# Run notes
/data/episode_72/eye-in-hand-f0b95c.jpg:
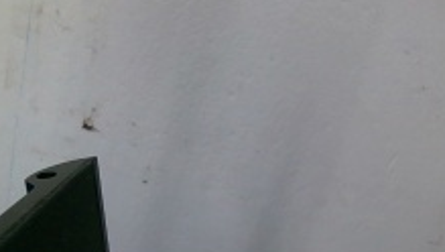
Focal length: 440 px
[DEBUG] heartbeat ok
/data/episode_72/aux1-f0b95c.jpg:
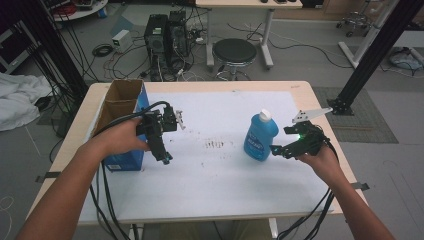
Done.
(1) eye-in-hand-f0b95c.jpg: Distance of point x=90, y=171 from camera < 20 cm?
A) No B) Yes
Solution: B)
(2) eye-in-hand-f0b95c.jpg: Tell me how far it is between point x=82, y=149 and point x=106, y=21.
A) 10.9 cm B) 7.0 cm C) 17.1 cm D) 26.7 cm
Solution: B)
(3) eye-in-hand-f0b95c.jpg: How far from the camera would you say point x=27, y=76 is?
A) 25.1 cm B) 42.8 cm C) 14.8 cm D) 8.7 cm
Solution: A)
